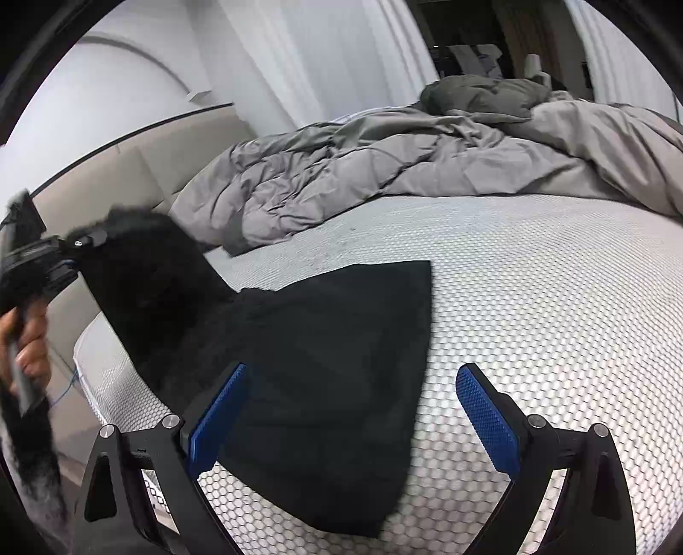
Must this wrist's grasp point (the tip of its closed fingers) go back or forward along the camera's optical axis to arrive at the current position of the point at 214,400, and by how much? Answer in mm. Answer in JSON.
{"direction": "back", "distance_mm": 48}

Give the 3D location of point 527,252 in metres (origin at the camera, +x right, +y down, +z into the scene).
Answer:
(0.228, -0.046, 0.272)

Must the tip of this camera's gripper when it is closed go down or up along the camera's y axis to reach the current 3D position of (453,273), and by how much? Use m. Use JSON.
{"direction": "up", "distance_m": 0.056}

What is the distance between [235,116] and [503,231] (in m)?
2.103

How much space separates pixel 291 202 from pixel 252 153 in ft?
1.029

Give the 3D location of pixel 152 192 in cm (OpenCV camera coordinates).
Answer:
(-99.6, -49.9, 101.0)

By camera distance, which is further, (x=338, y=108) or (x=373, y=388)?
(x=338, y=108)

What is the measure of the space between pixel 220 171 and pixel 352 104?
126.4cm

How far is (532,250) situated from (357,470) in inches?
12.32

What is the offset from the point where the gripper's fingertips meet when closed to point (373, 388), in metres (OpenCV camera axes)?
(0.021, 0.042, 0.068)

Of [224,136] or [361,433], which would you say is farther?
[224,136]

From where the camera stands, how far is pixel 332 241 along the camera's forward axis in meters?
0.513

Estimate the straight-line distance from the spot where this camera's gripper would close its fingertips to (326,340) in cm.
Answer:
11.8

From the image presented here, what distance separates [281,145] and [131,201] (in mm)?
841

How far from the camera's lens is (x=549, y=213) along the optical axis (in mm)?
319

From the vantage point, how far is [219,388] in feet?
0.291

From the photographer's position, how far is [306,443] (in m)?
0.169

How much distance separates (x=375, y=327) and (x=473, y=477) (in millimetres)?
158

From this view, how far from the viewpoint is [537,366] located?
16.2 centimetres

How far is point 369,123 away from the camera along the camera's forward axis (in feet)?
2.106

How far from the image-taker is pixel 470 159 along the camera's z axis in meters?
0.476

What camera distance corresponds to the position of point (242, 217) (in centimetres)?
67.3

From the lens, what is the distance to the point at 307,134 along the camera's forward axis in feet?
2.484

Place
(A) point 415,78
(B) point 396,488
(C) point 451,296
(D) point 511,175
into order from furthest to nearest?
(A) point 415,78, (D) point 511,175, (C) point 451,296, (B) point 396,488

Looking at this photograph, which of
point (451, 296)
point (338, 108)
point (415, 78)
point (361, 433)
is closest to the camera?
point (361, 433)

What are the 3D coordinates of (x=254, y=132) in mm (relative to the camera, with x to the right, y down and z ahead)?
(-754, -1278, 1778)

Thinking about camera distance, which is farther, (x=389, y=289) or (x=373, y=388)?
(x=389, y=289)
